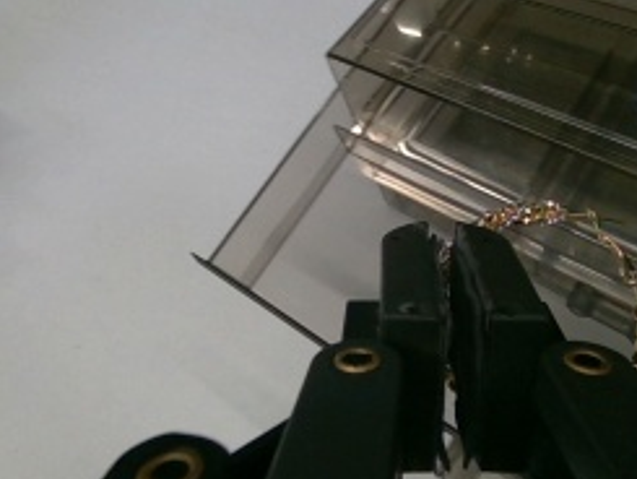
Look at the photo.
Is the spot at (417, 42) in front of the spot at (245, 115), as seen from the camera?
A) No
B) Yes
B
Is the spot at (178, 50) in front of the spot at (123, 264), as seen from the camera?
A) Yes
B) No
B
Is the spot at (198, 170) in front of the spot at (396, 55), as seen from the camera?
A) No
B) Yes
A
Depth of the spot at (248, 376) from the viewer?
A) 6.3 inches
B) 10.5 inches
C) 3.8 inches
B
how far apart the spot at (198, 170) and the spot at (396, 55)
A) 6.9 inches
B) 4.4 inches
C) 11.1 inches
D) 2.7 inches
A
